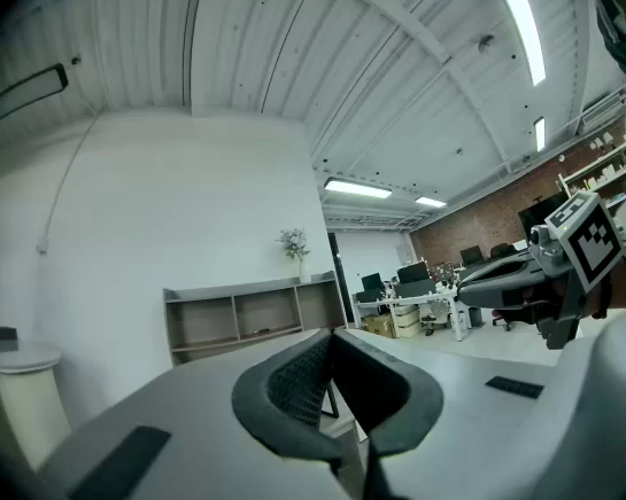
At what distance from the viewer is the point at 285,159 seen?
4.604ft

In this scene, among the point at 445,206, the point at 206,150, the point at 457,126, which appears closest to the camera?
the point at 206,150

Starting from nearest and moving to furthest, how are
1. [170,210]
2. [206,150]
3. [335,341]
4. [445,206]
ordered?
[335,341], [170,210], [206,150], [445,206]

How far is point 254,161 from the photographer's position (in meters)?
1.271

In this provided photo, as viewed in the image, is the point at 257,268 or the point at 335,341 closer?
the point at 335,341

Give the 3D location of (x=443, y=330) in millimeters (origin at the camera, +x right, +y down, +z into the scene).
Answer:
(2600, 1670, 2754)

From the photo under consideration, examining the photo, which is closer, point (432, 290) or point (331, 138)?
point (331, 138)

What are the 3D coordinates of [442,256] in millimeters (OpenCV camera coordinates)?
(4396, 233, 4972)

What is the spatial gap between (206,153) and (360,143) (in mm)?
1995

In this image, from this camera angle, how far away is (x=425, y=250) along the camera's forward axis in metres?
5.306

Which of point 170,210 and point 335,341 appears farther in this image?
point 170,210

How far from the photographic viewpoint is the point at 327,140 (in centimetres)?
207.7

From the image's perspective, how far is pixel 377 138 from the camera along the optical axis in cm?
209.1

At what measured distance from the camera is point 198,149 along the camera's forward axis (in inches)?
43.34

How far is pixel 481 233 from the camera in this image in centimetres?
391.0

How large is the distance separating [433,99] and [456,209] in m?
4.420

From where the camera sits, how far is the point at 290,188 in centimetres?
132.3

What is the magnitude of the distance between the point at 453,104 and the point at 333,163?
1.960 meters

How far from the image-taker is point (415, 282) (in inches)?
112.83

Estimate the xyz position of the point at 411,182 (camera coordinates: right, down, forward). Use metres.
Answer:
(2.196, -1.524, 3.374)

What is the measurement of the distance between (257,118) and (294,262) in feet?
4.804

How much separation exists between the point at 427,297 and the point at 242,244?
2998mm

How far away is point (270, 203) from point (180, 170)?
0.689 m
